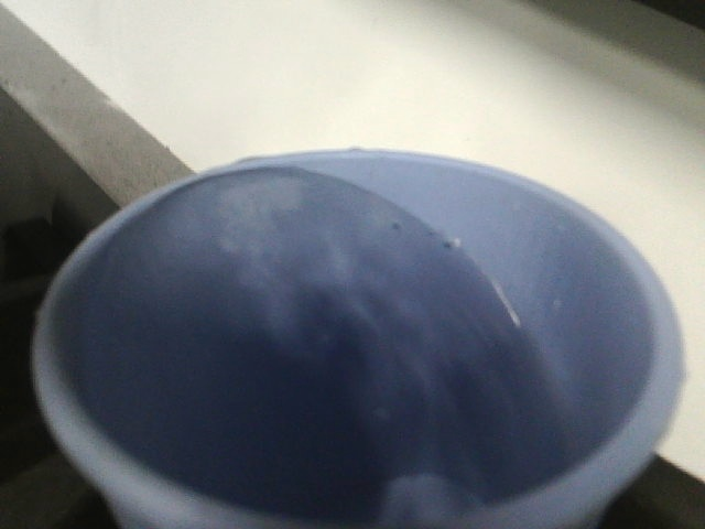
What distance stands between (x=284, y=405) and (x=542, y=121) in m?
0.274

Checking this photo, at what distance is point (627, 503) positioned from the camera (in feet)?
0.220

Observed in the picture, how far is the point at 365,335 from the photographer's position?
0.146 meters

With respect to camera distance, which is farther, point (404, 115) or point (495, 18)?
point (404, 115)

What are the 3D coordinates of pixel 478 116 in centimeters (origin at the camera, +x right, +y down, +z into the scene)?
(8.2, -9.2, 36.5)

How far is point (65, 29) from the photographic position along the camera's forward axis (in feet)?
2.177

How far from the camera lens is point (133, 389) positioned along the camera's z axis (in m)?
0.109

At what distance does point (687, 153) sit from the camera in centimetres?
30.2

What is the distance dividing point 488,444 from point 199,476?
2.59 inches

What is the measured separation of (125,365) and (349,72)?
35.1 cm

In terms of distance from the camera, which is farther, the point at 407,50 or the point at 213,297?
the point at 407,50

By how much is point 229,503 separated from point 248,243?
61 millimetres

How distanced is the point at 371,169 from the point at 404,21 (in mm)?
272

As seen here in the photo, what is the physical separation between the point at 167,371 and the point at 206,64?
0.460 metres

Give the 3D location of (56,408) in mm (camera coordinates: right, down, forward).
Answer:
(-47, 24, 85)

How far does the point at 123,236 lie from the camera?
12.5cm

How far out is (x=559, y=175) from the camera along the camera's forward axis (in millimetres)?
344

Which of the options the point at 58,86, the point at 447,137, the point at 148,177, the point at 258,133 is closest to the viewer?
the point at 447,137

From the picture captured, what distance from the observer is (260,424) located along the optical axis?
0.426 ft

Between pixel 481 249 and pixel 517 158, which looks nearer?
pixel 481 249

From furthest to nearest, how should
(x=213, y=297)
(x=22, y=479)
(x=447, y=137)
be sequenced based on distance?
(x=447, y=137), (x=213, y=297), (x=22, y=479)

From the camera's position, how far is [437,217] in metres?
0.147

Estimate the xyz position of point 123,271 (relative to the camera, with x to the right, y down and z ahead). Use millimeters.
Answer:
(-52, 4, 121)
